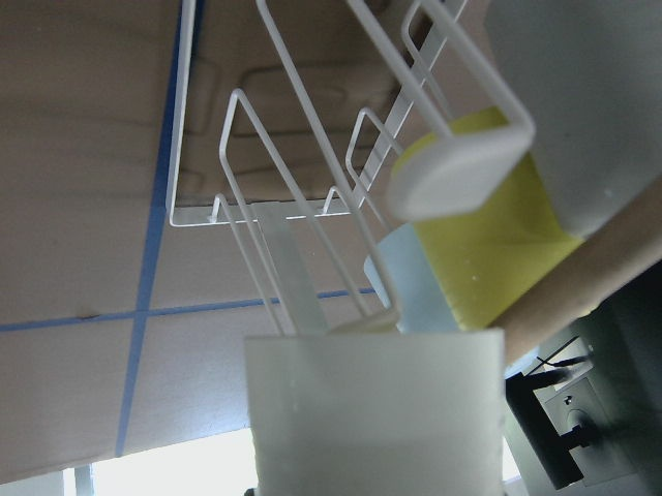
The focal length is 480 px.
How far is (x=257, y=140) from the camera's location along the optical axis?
0.274 m

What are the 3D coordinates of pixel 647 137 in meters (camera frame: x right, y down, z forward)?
(0.080, -0.028, 0.121)

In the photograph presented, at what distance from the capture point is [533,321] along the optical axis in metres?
0.128

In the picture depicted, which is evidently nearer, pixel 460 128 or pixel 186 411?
pixel 460 128

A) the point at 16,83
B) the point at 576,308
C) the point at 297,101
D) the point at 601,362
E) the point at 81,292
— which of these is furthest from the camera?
the point at 601,362

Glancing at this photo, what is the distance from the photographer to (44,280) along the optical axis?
0.315 metres

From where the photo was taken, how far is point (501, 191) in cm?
17.2

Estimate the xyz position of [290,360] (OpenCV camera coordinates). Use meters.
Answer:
(-0.008, 0.022, 0.093)

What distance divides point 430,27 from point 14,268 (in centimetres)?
28.3

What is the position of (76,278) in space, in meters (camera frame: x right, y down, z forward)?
(-0.174, 0.022, 0.324)

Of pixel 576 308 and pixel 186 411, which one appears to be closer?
pixel 576 308

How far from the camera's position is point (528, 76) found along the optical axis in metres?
0.147

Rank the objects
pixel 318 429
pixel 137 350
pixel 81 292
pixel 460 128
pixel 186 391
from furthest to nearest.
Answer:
1. pixel 186 391
2. pixel 137 350
3. pixel 81 292
4. pixel 460 128
5. pixel 318 429

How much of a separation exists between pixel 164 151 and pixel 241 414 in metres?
0.528

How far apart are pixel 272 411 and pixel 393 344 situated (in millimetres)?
30

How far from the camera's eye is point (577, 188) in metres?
0.138

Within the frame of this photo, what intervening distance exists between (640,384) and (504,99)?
21.43 inches

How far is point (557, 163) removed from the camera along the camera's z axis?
0.143 m

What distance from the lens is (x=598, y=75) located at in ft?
0.418

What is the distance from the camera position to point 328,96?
26.3 centimetres

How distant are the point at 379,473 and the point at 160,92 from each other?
8.12 inches

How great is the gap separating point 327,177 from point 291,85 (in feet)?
0.268

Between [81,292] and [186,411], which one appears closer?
[81,292]
